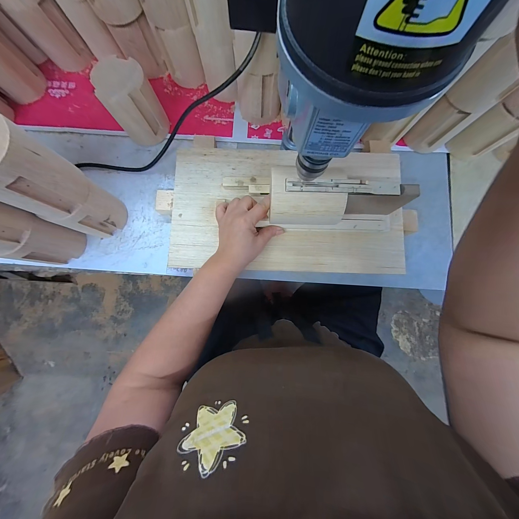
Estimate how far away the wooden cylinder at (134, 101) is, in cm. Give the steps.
Edges: (104, 57), (153, 146)
Real size: about 17.1 cm
Size in the image = sqrt((153 - 104)^2 + (146 - 57)^2) = 102 px
Focal length: about 220 px
Distance = focal length * real size / size in the image = 220 * 17.1 / 102 = 36.9 cm
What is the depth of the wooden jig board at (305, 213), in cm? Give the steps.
Edges: (173, 187), (419, 194)
Real size: about 40.7 cm
Size in the image = sqrt((419 - 173)^2 + (194 - 187)^2) = 246 px
Distance = focal length * real size / size in the image = 220 * 40.7 / 246 = 36.4 cm
